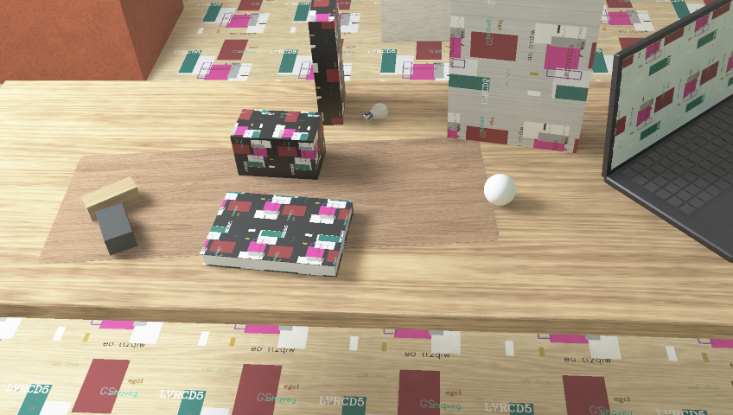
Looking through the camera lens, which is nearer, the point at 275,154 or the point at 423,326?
the point at 423,326

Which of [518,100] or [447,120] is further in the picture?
[447,120]

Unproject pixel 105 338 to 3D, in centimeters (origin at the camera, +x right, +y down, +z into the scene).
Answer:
(-61.9, 31.1, 175.7)

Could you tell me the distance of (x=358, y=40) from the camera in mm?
2695

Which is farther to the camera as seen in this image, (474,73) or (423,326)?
(474,73)

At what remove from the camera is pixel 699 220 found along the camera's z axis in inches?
37.86

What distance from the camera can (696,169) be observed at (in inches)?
40.61

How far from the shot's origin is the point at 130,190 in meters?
1.04

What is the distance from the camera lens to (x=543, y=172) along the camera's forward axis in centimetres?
106.3

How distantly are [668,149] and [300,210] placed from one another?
21.16 inches

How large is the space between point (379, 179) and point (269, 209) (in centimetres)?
17.1

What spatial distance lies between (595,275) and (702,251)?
14.6 centimetres

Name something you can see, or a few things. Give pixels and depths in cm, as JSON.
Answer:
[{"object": "book", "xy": [279, 233], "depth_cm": 96.8}, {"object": "block", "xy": [111, 196], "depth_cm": 103.0}, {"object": "box", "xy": [279, 143], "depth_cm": 103.8}, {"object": "ball", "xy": [500, 189], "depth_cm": 98.8}]

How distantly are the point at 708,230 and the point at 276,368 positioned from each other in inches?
40.26

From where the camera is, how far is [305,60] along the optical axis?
8.577 feet

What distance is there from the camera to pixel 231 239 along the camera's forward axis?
0.96 meters

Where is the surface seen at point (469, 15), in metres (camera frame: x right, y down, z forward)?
(0.137, -0.256, 0.984)

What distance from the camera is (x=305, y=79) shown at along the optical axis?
2526 millimetres
